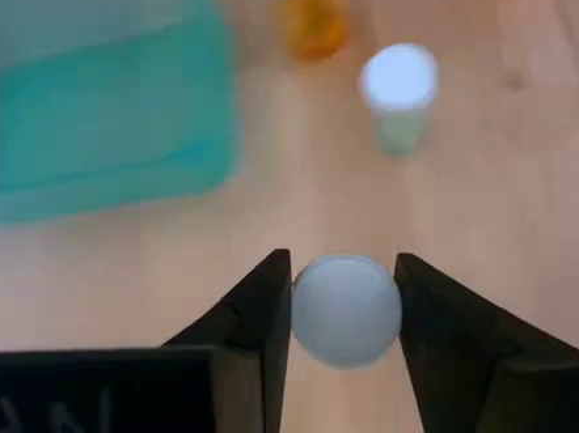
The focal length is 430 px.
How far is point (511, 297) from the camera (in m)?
0.20
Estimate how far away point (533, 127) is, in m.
0.21
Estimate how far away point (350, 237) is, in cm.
21.6
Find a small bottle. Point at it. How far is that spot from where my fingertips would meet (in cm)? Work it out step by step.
Where the fingertips would meet: pixel (350, 276), depth ≈ 11.0 cm
Small bottle: pixel (345, 309), depth ≈ 9.9 cm
Ahead = object depth − fingertip depth = 9.9 − 11.0 = -1.1 cm
Right of the fingertips ≈ -0.2 cm
Down from the fingertips ≈ 0.6 cm
Straight-line distance = √(ahead² + right² + down²) = √((-1.1)² + (-0.2)² + 0.6²) = 1.3 cm
